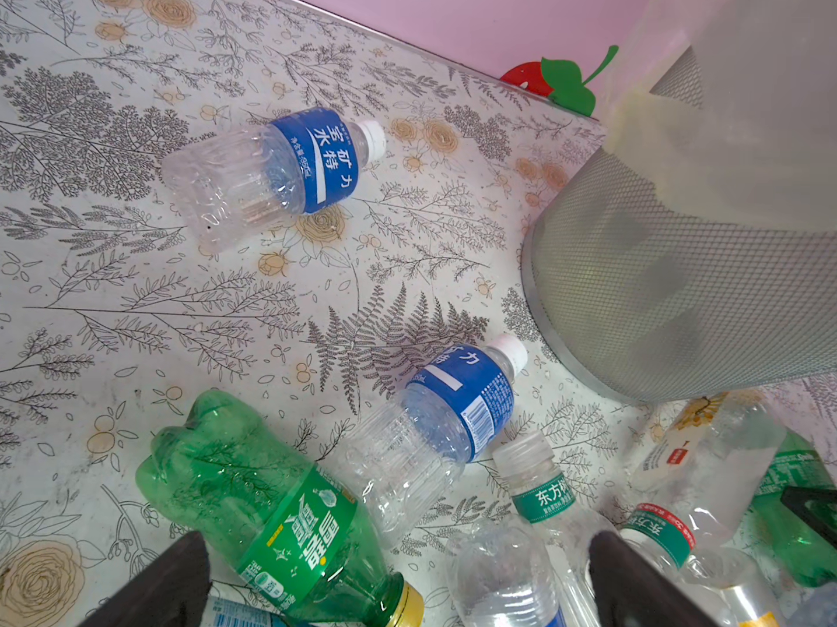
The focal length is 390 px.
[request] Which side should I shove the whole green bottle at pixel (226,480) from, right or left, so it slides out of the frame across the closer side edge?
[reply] right
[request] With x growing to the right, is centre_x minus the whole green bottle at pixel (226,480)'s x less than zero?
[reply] no
